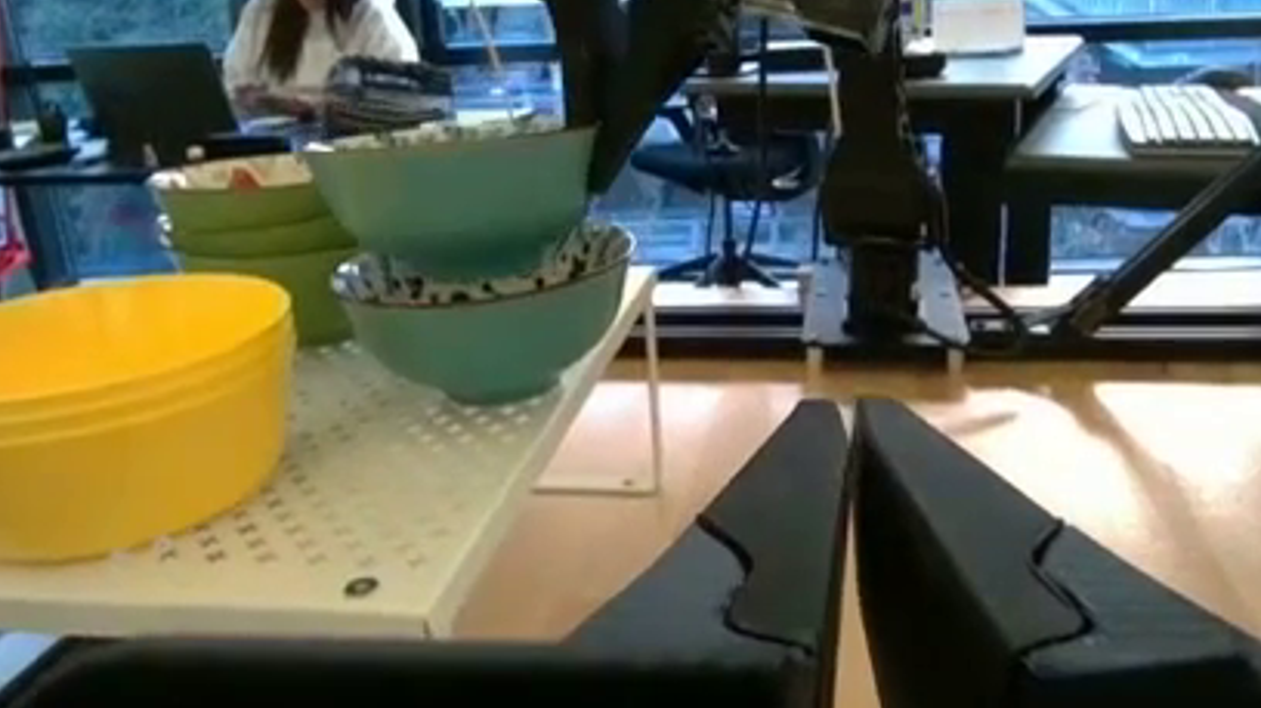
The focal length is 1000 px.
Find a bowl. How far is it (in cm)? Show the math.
Position in the image: (477, 338)
Endpoints: (357, 338), (615, 306)
Size in the image = √((615 - 357)² + (338 - 306)²) = 260 px
Physical size ≈ 9.4 cm
Depth = focal length × physical size / size in the image = 1000 × 9.4 / 260 = 36.2 cm
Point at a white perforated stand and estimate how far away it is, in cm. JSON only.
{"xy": [347, 554], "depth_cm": 29.5}
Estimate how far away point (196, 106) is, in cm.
205.8
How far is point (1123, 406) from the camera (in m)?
0.684
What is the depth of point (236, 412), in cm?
30.7
